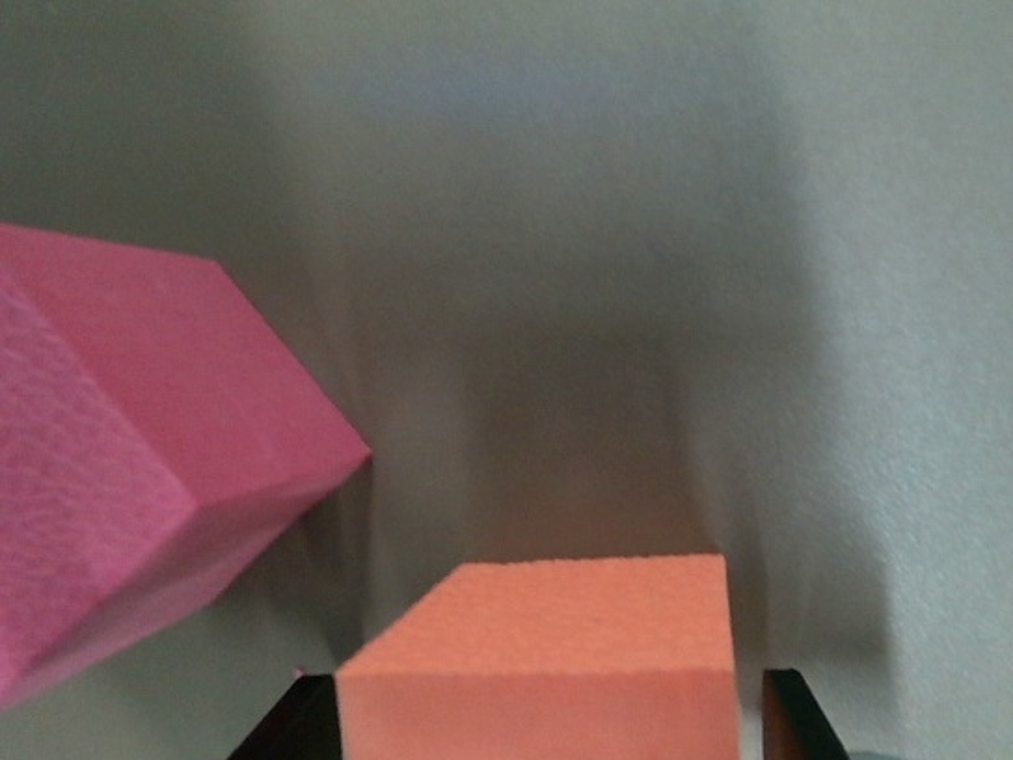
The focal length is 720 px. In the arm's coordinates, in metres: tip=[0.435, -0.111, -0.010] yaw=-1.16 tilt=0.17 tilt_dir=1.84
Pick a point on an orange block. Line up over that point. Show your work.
Orange block: at (540, 706)
Going straight down, the gripper lands at: (552, 682)
Error right in the picture ≈ 0.012 m
Error up in the picture ≈ 0.025 m (measured parallel to the ground, though from here the point appears below the landing spot)
Picture right, in the arm's axes = (cos(yaw), sin(yaw)) = (cos(-1.16), sin(-1.16)) = (0.399, -0.917)
Picture up, in the arm's axes = (-sin(yaw), cos(yaw)) = (0.917, 0.399)
Move = error right × picture right + error up × picture up = 0.012 × (0.399, -0.917) + 0.025 × (0.917, 0.399) = (0.028, -0.001) m
Goal = tip + move = (0.435, -0.111) + (0.028, -0.001) = (0.463, -0.112) m
Distance to move = √(0.028² + (-0.001)²) = 0.028 m
Lined up before the move (within 0.02 m)? 0.028 ≥ 0.02, so no
